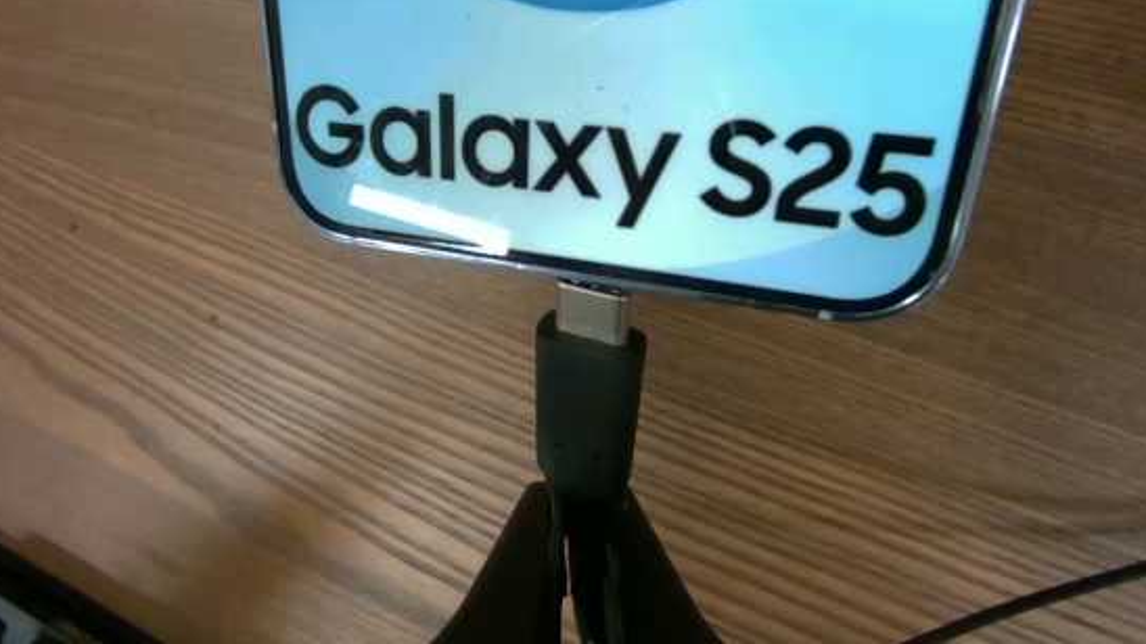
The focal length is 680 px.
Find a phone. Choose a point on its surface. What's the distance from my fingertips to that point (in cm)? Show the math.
Where the fingertips would meet: pixel (579, 515), depth ≈ 9.5 cm
Phone: pixel (626, 88), depth ≈ 6.4 cm
Ahead = object depth - fingertip depth = 6.4 - 9.5 = -3.1 cm
Right of the fingertips ≈ 0.4 cm
Down from the fingertips ≈ -5.1 cm
Straight-line distance = sqrt(ahead^2 + right^2 + down^2) = sqrt((-3.1)^2 + 0.4^2 + (-5.1)^2) = 6.0 cm
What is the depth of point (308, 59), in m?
0.072
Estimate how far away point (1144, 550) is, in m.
0.214
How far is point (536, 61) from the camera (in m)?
0.065
